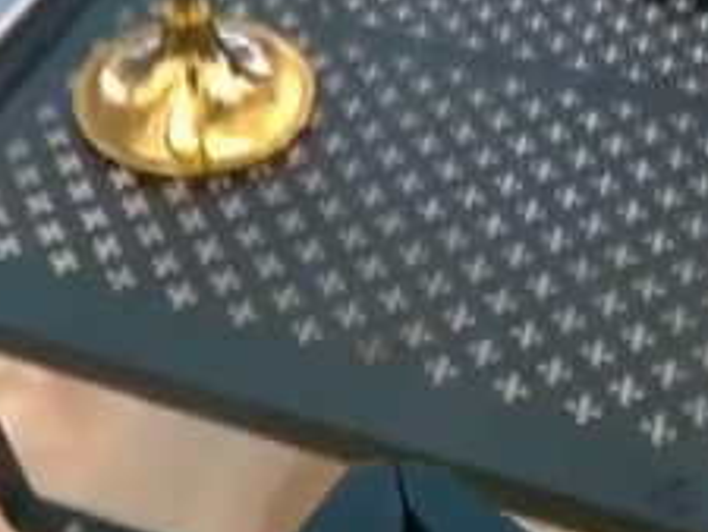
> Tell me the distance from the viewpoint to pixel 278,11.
31.7 cm
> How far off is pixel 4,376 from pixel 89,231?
16.6 cm
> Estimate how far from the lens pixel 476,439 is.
21.5 cm
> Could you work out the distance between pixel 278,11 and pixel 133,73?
6.1 cm
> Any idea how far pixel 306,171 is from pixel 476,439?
9.0 cm
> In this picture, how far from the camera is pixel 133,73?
27.5 cm
